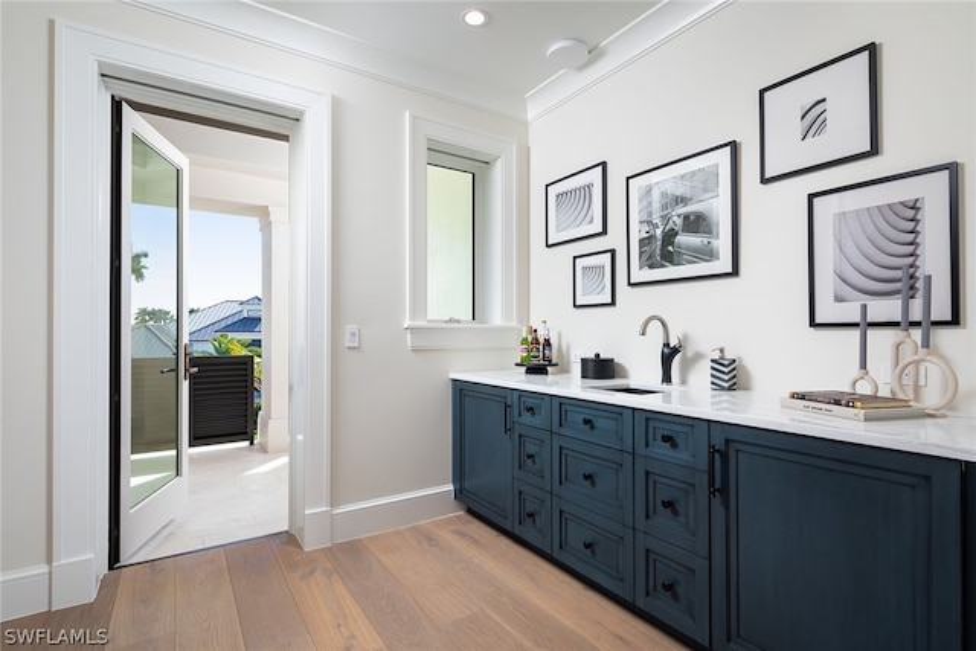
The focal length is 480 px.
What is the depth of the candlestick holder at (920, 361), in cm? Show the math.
Endpoints: (900, 362), (953, 401)
Physical span ~ 20.2 cm
Apparent span = sqrt((953 - 900)**2 + (401 - 362)**2) = 66 px
Depth = focal length * physical span / apparent span = 480 * 20.2 / 66 = 146.9 cm
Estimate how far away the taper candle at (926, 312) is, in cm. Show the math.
Endpoints: (927, 274), (925, 350)
Physical span ~ 23.1 cm
Apparent span = sqrt((927 - 925)**2 + (350 - 274)**2) = 76 px
Depth = focal length * physical span / apparent span = 480 * 23.1 / 76 = 145.9 cm
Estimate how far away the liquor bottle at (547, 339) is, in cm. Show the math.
Endpoints: (546, 321), (546, 363)
Physical span ~ 27.0 cm
Apparent span = 363 - 321 = 42 px
Depth = focal length * physical span / apparent span = 480 * 27.0 / 42 = 308.6 cm
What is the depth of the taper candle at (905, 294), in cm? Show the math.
Endpoints: (906, 264), (904, 332)
Physical span ~ 21.5 cm
Apparent span = sqrt((906 - 904)**2 + (332 - 264)**2) = 68 px
Depth = focal length * physical span / apparent span = 480 * 21.5 / 68 = 151.8 cm
